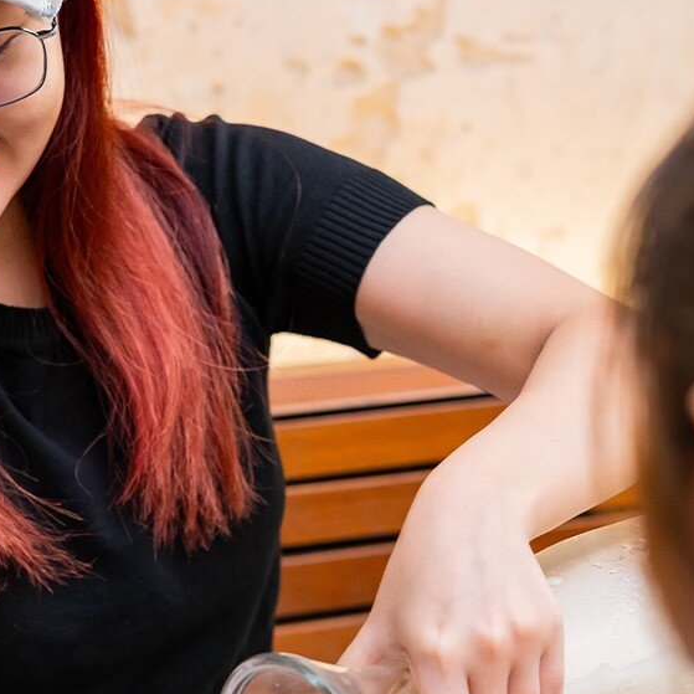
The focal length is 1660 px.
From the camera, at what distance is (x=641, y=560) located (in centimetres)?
108

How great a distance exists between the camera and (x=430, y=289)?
157 centimetres

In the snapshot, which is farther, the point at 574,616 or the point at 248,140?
the point at 248,140

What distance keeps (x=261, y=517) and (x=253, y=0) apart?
1313 mm

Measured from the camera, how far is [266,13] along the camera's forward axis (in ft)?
8.85

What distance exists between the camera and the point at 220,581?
60.8 inches

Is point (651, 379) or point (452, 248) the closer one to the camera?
point (651, 379)

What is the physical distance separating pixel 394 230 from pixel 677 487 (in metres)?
1.01

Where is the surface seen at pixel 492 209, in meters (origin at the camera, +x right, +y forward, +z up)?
(0.25, 2.88, 0.24)

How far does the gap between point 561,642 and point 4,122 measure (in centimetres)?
64

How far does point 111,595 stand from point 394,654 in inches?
20.3

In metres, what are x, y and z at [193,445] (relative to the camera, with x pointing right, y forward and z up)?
(-0.14, 1.50, -0.09)

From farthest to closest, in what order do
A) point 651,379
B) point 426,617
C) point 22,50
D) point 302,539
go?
1. point 302,539
2. point 22,50
3. point 426,617
4. point 651,379

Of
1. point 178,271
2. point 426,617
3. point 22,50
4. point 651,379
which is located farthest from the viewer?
point 178,271

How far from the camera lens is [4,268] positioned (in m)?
1.52

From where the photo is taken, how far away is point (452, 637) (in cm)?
98

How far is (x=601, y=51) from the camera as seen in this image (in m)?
2.93

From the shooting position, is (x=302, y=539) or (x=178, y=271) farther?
(x=302, y=539)

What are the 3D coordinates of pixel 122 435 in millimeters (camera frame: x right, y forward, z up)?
(-202, 1487, -79)

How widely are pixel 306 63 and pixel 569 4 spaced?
486mm

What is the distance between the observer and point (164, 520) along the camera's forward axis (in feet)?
4.87

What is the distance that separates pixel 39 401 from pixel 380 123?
1433mm

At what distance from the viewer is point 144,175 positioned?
161 centimetres
